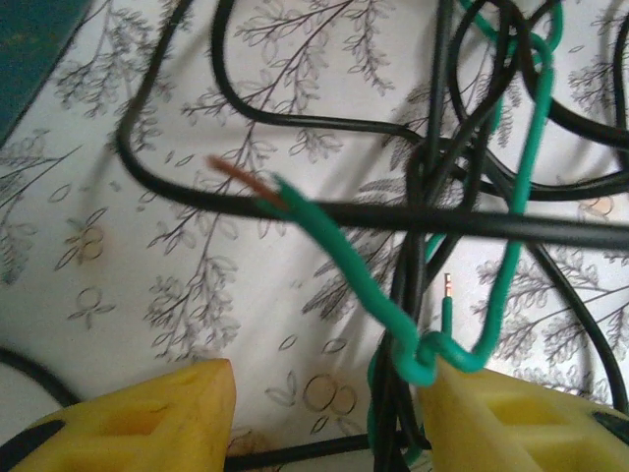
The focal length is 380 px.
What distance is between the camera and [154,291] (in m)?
0.100

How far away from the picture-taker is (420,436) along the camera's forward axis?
0.276ft

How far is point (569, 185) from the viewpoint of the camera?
117mm

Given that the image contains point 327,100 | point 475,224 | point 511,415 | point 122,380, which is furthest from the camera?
point 327,100

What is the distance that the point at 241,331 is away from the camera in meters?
0.099

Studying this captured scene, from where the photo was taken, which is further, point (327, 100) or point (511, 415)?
point (327, 100)

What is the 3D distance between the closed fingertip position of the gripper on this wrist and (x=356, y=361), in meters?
0.010

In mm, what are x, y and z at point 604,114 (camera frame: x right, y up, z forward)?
(95, 40, 125)

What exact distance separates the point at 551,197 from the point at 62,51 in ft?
0.502

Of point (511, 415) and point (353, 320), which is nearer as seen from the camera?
point (511, 415)

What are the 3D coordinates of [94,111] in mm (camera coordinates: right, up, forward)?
(-65, 36, 110)

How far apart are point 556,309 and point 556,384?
20mm

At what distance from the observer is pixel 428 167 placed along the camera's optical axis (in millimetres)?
82

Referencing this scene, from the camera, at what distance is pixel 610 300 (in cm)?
11.0

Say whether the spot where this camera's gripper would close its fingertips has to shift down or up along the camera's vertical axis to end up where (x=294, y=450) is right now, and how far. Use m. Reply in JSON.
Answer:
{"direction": "down", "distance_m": 0.017}

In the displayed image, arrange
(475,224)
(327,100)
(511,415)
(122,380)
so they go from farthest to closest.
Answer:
(327,100), (122,380), (511,415), (475,224)

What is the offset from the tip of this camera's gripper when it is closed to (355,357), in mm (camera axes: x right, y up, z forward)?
(8, 3, 6)

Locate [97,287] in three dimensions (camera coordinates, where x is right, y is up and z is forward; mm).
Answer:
(-57, -13, 99)

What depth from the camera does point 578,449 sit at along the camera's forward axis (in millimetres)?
58

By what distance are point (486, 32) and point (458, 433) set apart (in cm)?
12.3

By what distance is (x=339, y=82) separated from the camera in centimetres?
12.0

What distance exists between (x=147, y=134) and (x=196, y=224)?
3.1cm

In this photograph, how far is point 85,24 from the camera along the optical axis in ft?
0.384

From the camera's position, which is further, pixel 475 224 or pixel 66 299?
pixel 66 299

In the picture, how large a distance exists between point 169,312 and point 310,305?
0.036 meters

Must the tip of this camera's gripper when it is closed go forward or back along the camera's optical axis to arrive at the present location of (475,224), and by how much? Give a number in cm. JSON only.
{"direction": "back", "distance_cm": 4.4}
